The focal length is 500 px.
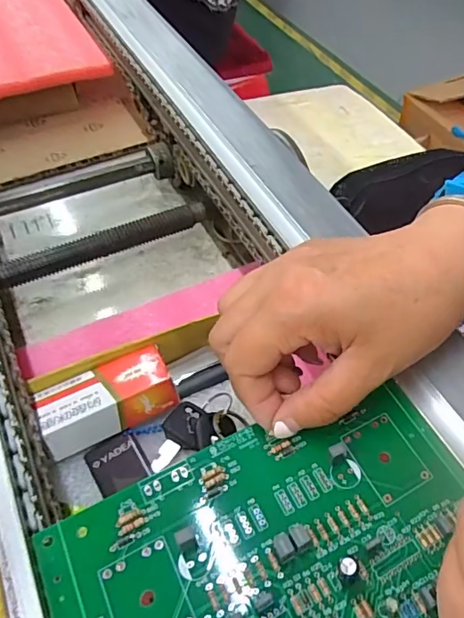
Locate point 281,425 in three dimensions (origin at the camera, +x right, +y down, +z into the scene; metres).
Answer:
(0.023, 0.050, 0.215)

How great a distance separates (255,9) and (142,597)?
2535mm

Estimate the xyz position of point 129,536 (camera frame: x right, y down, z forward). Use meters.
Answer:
(-0.039, 0.090, 0.205)

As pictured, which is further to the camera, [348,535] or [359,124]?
[359,124]

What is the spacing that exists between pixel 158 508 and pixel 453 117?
1.230 m

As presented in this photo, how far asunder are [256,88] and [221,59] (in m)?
0.128

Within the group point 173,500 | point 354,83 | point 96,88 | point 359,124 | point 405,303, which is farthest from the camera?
point 354,83

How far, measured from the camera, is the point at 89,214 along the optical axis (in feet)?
1.613

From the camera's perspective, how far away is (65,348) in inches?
14.93

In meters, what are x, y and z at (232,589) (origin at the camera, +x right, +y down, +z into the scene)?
(0.001, 0.106, 0.189)

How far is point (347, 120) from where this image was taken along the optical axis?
785 millimetres

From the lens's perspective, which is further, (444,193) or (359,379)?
(444,193)

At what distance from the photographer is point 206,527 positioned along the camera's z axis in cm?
20.5

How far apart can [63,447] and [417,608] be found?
20.8cm

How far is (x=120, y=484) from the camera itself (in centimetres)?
29.5

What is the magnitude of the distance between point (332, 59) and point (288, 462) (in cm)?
210.7

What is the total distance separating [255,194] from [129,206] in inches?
7.86

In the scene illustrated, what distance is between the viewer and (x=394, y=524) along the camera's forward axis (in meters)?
0.197

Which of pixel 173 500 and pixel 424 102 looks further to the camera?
pixel 424 102

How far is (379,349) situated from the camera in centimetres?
19.4

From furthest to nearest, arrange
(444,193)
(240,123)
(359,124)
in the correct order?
1. (359,124)
2. (240,123)
3. (444,193)

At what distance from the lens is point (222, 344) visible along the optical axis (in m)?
0.224

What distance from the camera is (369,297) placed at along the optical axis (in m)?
0.189
